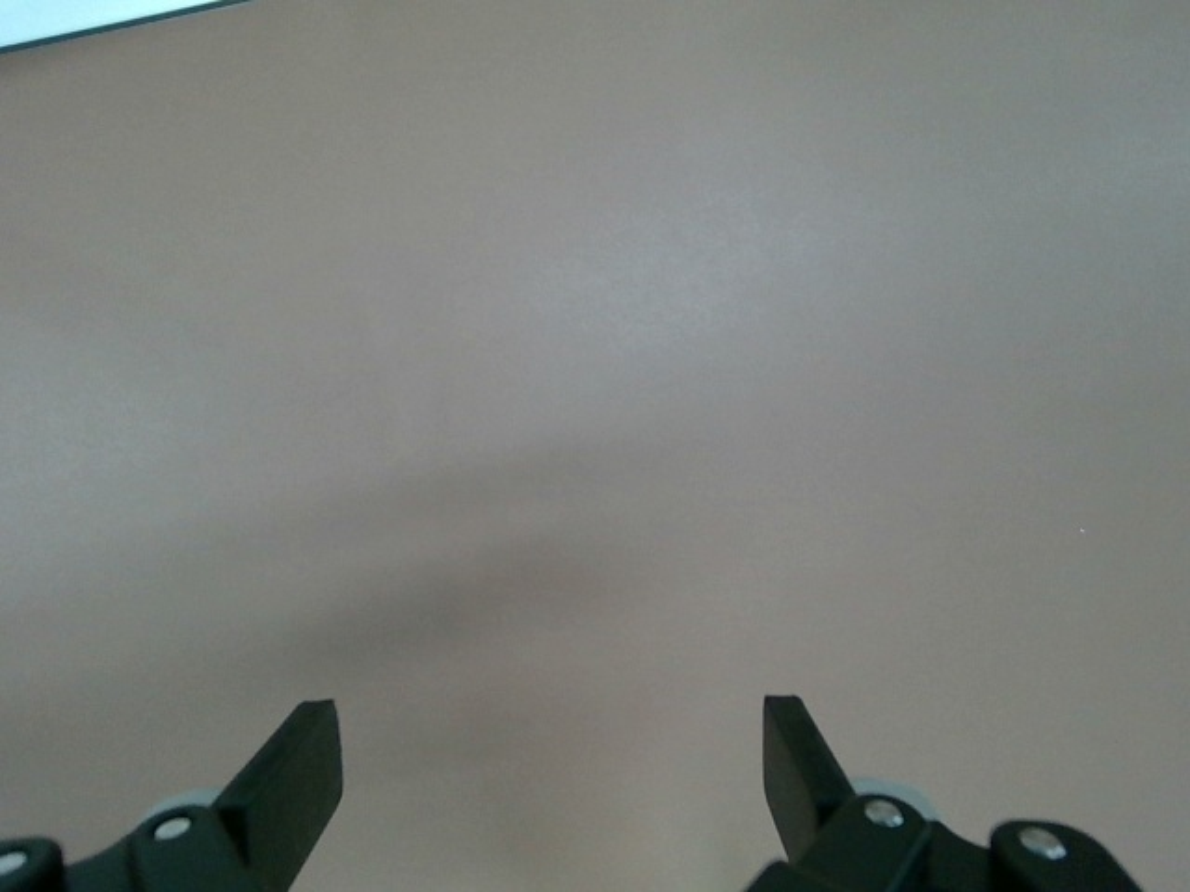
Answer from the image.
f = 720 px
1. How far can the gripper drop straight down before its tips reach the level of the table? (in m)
0.460 m.
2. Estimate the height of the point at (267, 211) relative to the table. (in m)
0.000 m.
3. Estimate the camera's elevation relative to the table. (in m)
0.616 m.
